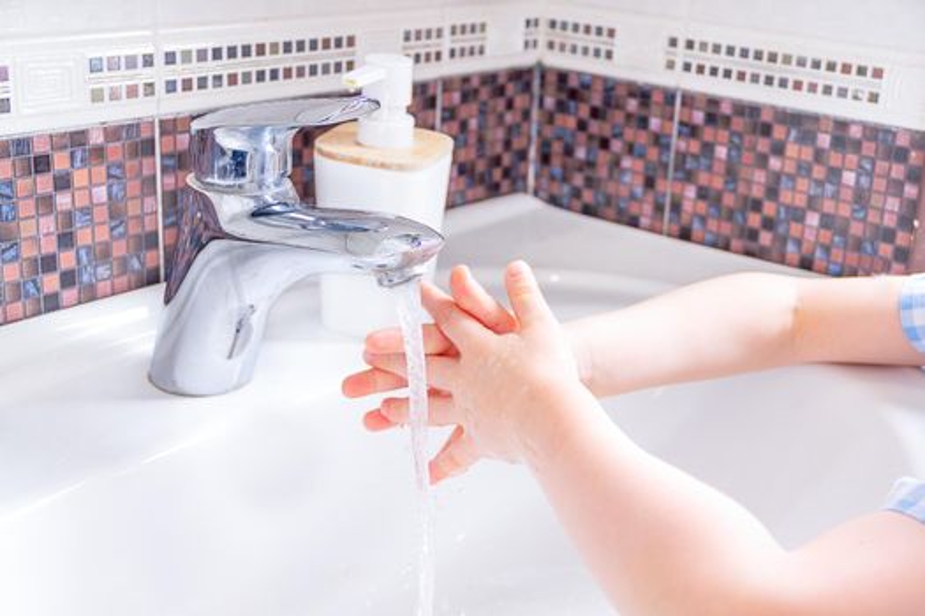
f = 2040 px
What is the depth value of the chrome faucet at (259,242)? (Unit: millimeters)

1039 millimeters

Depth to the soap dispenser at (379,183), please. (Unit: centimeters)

112.8 centimeters

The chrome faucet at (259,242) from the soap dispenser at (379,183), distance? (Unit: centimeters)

11.1 centimeters

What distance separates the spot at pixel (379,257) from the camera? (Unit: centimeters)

99.1 centimeters

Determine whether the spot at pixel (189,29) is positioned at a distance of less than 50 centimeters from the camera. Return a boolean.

False

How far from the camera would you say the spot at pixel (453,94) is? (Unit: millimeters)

1324 millimeters

